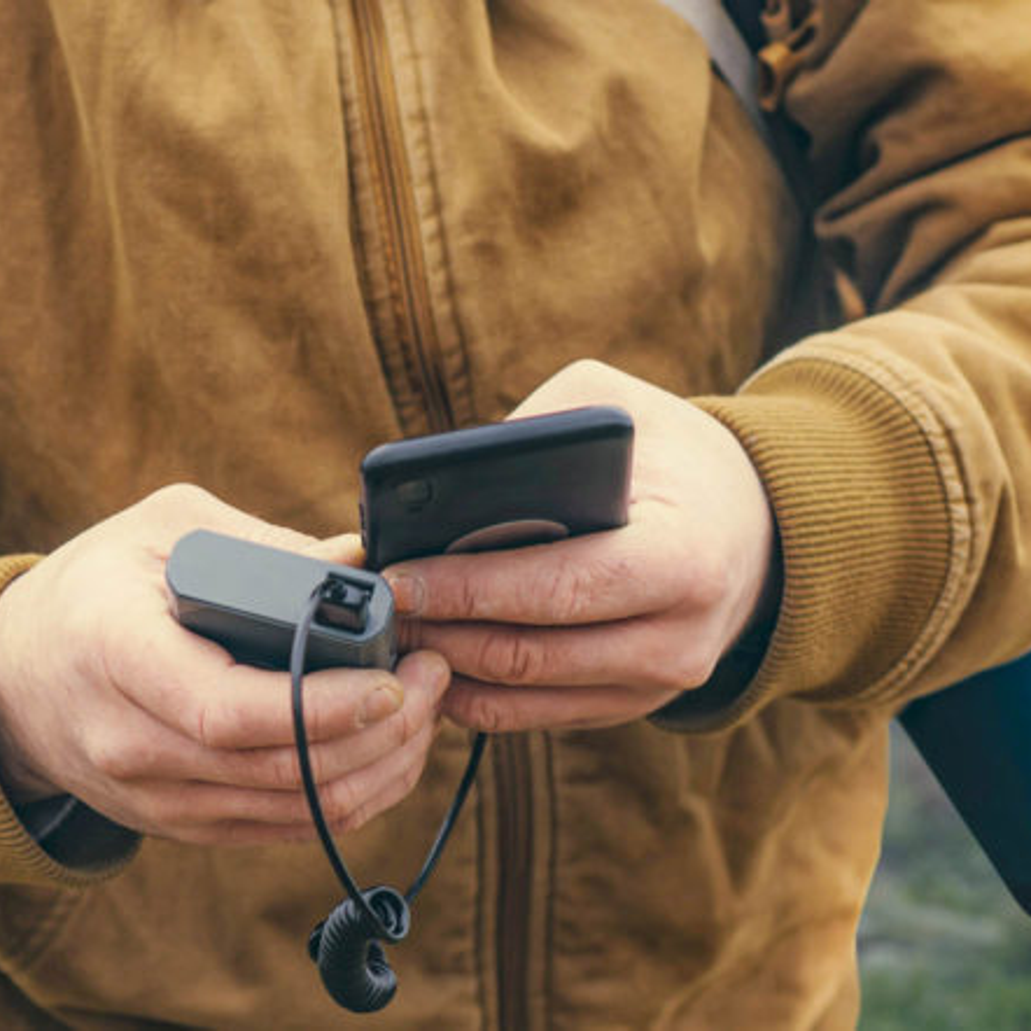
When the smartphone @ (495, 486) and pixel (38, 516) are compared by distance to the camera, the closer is the smartphone @ (495, 486).
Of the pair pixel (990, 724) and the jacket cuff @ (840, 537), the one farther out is pixel (990, 724).
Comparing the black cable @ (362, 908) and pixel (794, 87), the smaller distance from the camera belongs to the black cable @ (362, 908).
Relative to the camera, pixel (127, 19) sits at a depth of 34.1 in.
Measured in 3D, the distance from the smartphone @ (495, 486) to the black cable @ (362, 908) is 5.9 in.
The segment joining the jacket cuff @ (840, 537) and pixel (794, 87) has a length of 9.2 in.
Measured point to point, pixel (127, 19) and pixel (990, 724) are 16.3 in apart.
